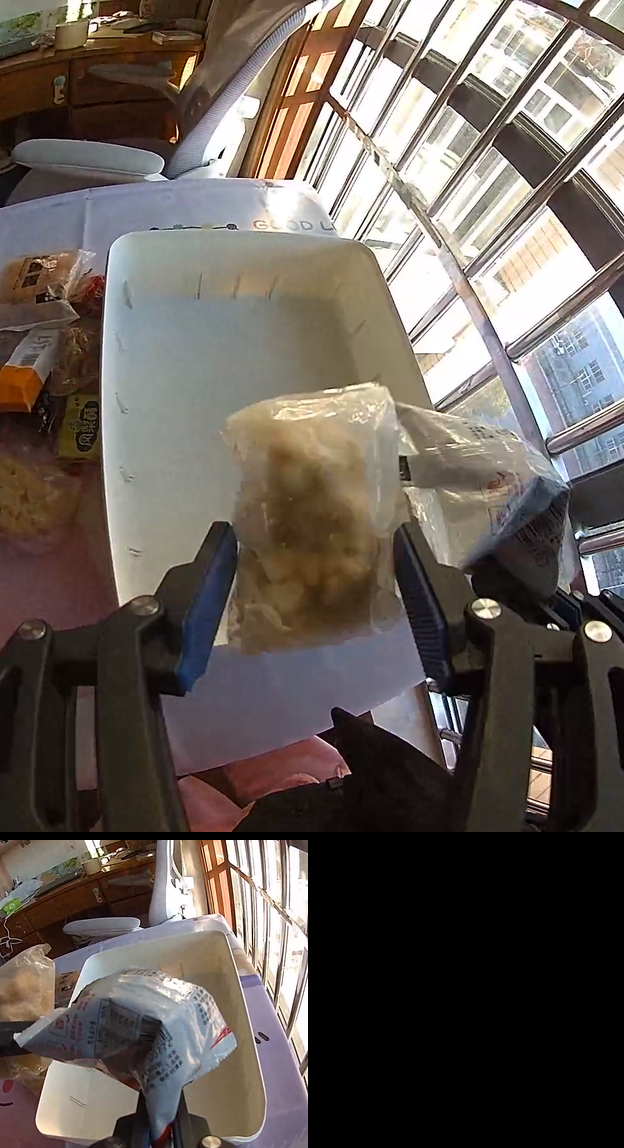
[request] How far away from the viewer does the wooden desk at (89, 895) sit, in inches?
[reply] 47.1 in
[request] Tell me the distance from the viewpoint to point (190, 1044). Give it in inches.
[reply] 3.6 in
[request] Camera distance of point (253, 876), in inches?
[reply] 23.5 in
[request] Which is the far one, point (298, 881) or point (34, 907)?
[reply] point (34, 907)
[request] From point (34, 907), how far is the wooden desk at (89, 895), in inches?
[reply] 13.6 in
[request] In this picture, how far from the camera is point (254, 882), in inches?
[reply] 23.0 in
